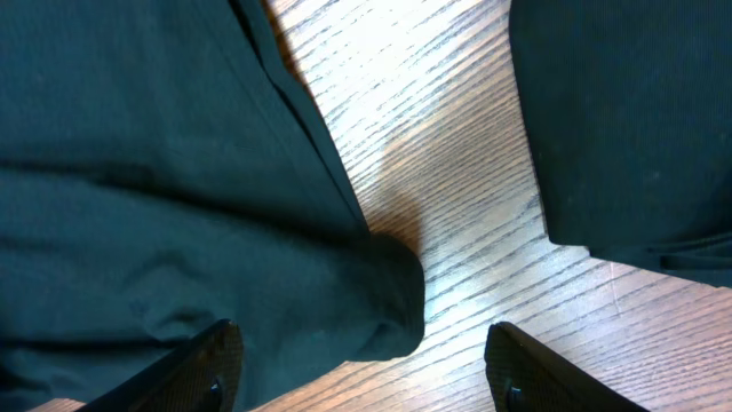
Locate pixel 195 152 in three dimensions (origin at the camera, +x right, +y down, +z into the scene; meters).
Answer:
(-0.097, -0.030, 0.214)

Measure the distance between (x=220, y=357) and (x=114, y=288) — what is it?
21.7 cm

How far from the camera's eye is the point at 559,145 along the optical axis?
0.570ft

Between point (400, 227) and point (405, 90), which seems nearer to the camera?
point (405, 90)

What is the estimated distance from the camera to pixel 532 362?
70 millimetres

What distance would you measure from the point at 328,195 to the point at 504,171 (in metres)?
0.094

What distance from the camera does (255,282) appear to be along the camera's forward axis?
0.226 metres

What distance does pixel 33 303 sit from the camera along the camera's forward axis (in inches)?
10.69

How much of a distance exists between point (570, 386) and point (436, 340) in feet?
0.584

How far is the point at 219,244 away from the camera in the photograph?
222mm

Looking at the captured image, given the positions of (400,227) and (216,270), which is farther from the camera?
(216,270)

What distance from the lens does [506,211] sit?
195 millimetres

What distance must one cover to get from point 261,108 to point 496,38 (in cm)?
12.2

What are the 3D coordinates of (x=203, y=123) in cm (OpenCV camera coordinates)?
(-9.0, -4.6, 20.7)

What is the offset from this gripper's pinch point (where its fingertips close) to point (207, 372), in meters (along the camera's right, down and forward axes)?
(-0.032, 0.000, -0.019)

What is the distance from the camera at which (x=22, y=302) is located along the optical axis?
27.4 cm

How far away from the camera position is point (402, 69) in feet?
0.596

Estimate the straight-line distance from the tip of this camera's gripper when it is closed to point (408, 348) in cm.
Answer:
12.5

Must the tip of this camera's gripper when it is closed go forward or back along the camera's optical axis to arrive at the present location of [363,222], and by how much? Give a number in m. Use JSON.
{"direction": "forward", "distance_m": 0.117}

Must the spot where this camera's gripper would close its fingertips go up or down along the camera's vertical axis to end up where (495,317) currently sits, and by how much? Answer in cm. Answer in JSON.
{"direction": "down", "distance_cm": 3.1}

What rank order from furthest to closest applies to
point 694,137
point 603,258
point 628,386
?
point 628,386
point 603,258
point 694,137

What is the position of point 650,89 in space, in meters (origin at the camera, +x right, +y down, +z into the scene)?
(0.123, -0.049, 0.157)

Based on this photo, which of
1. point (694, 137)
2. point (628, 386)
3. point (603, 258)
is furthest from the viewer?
point (628, 386)

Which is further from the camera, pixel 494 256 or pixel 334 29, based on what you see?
pixel 494 256

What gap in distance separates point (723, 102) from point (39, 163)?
0.363 m

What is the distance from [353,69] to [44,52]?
0.589 ft

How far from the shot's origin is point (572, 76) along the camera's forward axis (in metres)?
0.163
